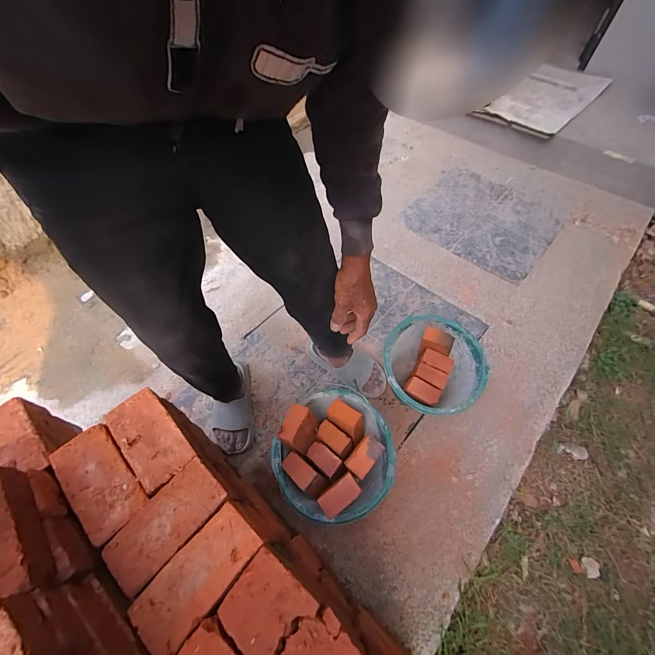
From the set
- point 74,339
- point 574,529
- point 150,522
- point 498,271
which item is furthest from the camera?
point 498,271

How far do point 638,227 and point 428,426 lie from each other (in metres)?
1.24

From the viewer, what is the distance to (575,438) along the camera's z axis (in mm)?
871

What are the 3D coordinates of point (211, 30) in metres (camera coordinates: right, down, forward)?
(-0.068, -0.174, 0.183)

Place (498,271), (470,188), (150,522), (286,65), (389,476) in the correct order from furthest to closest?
(470,188), (498,271), (389,476), (150,522), (286,65)

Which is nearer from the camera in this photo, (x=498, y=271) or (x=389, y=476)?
(x=389, y=476)

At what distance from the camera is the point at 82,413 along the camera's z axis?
890 millimetres

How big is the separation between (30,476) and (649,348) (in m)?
1.58

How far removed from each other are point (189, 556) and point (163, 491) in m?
0.09

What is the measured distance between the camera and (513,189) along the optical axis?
1.41m

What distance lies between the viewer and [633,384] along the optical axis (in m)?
0.95

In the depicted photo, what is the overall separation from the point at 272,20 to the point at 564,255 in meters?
1.38

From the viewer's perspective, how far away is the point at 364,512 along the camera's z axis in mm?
604

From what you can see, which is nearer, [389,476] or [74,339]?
[389,476]

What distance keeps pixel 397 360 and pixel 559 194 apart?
1119 millimetres

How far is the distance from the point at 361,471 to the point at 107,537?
1.342 feet

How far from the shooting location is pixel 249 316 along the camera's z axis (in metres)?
1.08

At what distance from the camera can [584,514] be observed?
77.8cm

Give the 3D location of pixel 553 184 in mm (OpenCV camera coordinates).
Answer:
(1030, -645, 1379)

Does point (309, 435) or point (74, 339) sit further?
point (74, 339)

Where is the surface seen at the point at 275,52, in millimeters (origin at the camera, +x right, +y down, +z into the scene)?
(-32, -172, 195)

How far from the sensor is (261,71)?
0.671 ft

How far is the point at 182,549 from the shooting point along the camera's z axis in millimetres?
399
